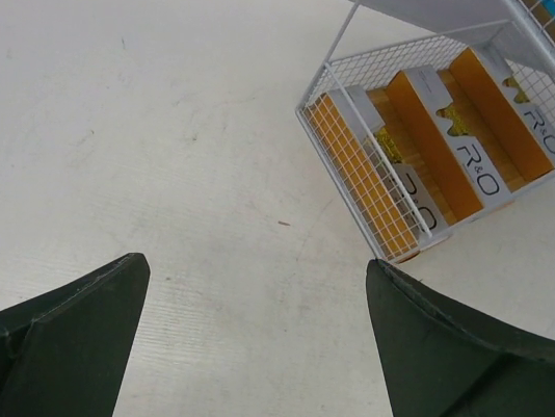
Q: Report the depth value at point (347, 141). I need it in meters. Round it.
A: 0.41 m
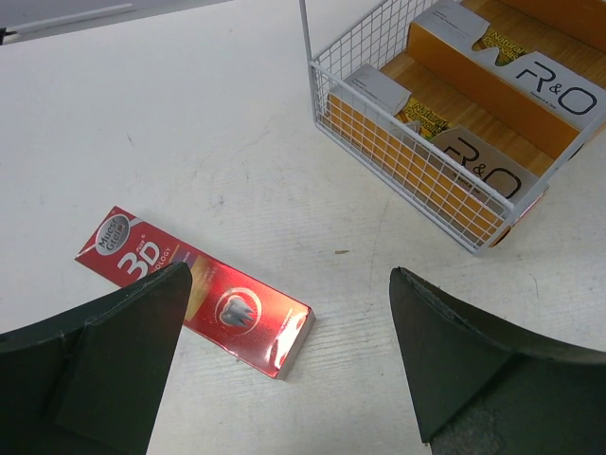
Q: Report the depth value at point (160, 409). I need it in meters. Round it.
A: 0.29 m
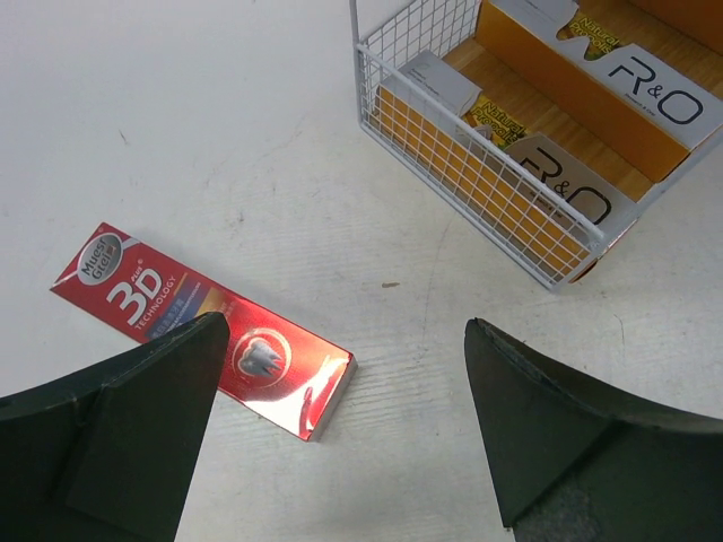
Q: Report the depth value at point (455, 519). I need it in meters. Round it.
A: 0.26 m
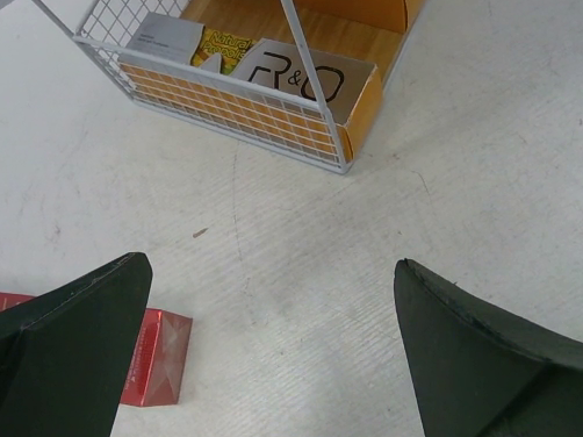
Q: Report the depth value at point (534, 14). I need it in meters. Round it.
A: 0.32 m
